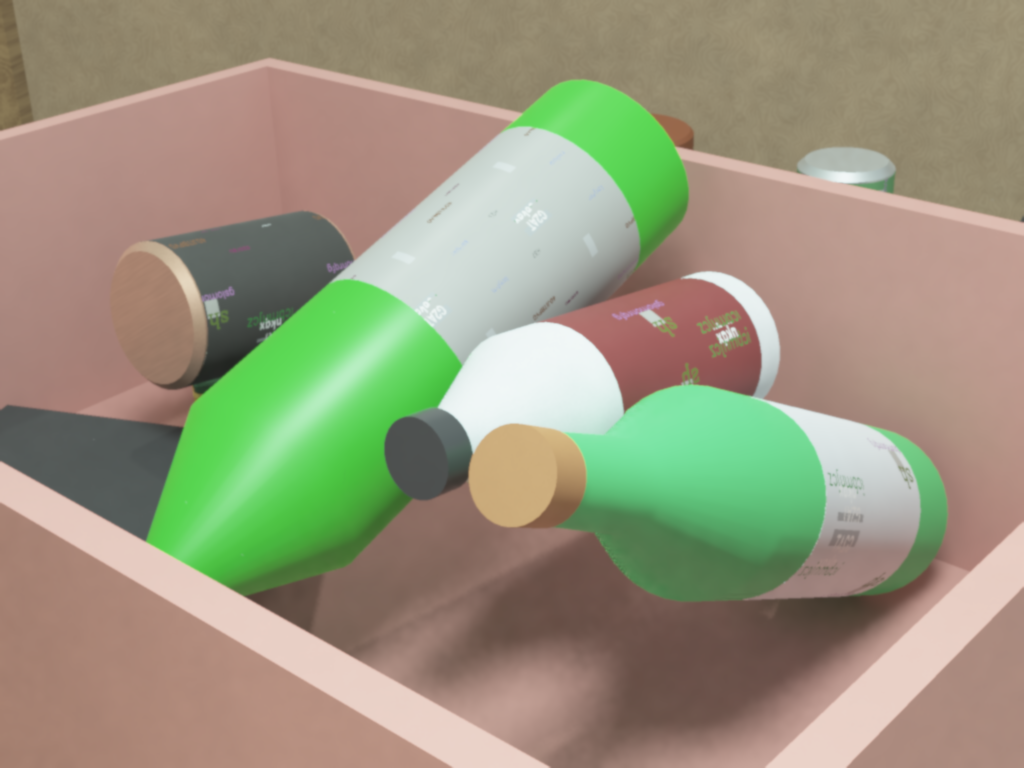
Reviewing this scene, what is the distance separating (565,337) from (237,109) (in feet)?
1.369

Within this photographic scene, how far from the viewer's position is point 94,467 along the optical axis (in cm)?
74.9

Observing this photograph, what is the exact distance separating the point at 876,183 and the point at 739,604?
0.261 m

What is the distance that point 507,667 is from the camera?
64.3 centimetres

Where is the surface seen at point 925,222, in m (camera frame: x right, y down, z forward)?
(0.178, -0.070, 0.648)

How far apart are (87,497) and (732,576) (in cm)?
35.1

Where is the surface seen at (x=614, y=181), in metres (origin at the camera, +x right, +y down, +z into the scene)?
(0.044, -0.088, 0.651)

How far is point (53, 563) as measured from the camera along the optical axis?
0.442 metres

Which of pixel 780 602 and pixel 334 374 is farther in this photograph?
pixel 780 602

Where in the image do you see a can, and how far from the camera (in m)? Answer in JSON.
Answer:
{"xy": [219, 292], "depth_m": 0.718}

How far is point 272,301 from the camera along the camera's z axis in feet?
2.429

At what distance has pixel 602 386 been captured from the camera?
0.547 m

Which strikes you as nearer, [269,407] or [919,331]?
[269,407]

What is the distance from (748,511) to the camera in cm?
49.9

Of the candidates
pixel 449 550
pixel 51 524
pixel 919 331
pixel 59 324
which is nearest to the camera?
pixel 51 524

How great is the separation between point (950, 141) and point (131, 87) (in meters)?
0.697

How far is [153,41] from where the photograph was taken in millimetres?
1300

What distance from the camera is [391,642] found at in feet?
2.172
